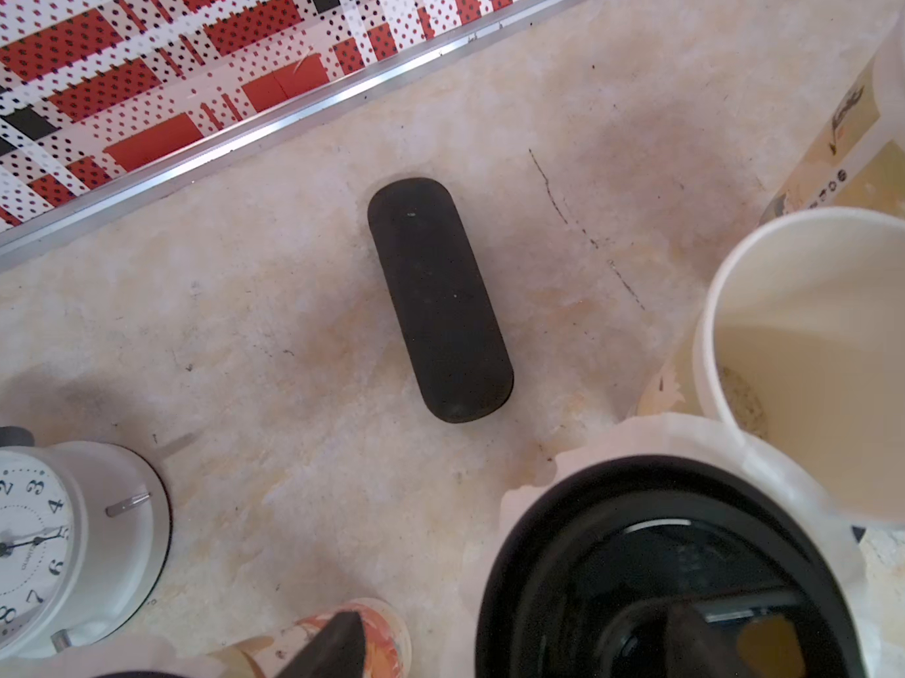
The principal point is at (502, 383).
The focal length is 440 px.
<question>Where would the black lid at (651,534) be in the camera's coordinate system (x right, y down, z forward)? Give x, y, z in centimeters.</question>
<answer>(3.1, 3.2, 9.9)</answer>
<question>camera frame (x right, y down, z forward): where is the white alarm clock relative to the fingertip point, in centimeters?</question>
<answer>(-26.2, 3.4, 14.4)</answer>
